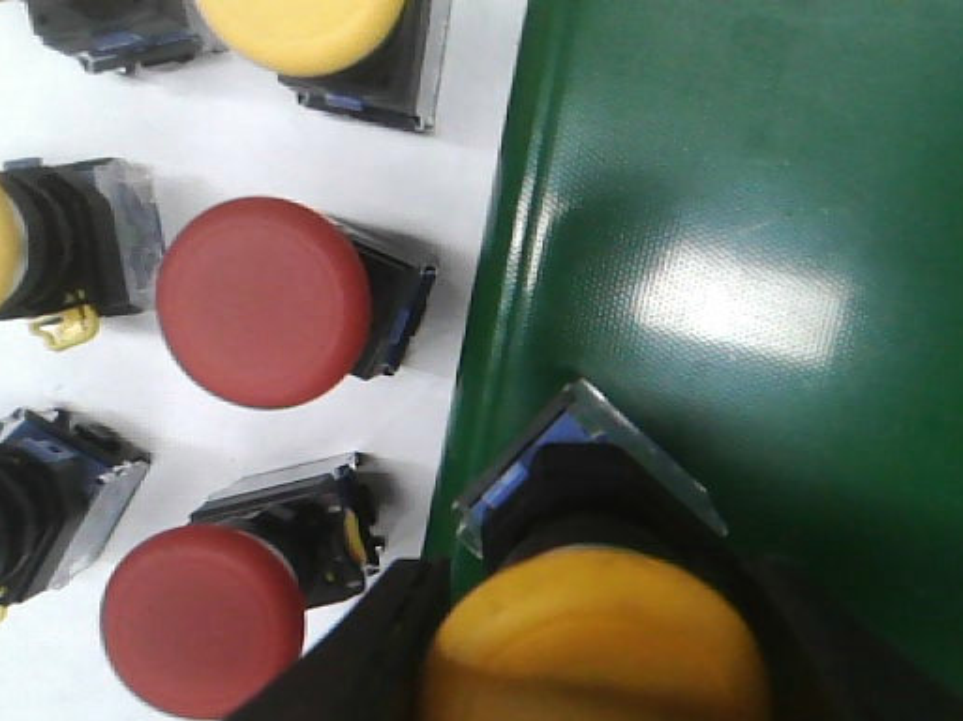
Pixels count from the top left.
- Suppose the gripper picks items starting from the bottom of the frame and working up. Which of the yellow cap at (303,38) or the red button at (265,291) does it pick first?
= the red button
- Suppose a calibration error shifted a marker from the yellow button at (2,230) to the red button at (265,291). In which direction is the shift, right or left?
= right
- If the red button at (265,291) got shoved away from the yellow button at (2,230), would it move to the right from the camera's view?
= yes
